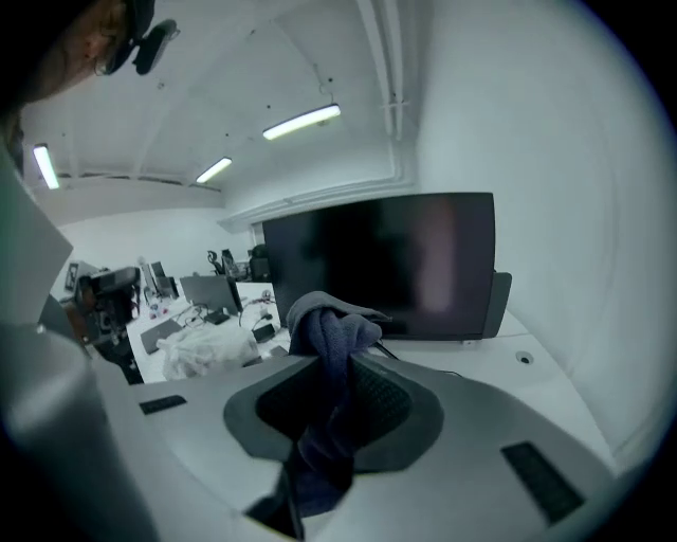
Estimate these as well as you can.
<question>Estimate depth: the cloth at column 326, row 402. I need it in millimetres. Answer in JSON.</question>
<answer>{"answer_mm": 95}</answer>
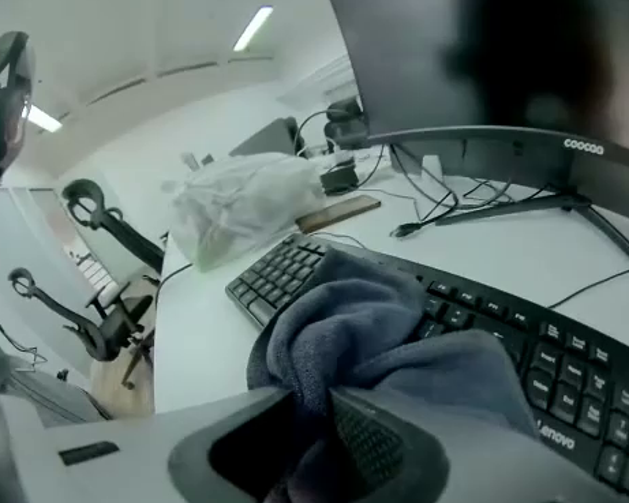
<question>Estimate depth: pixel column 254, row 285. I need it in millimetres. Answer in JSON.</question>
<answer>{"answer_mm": 229}</answer>
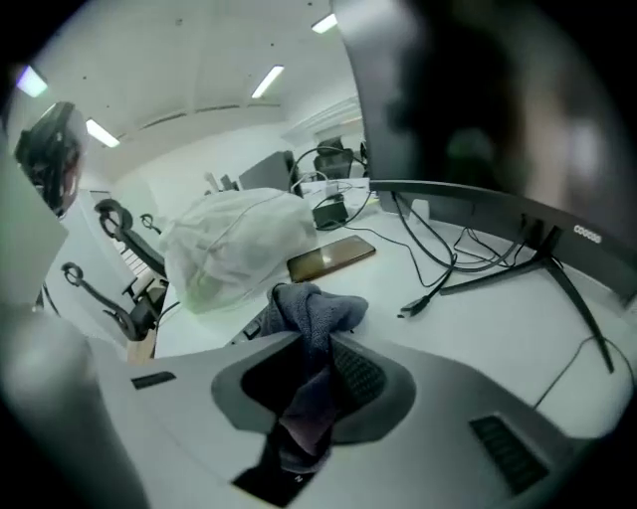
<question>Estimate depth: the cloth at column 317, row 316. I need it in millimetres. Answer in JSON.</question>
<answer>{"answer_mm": 103}</answer>
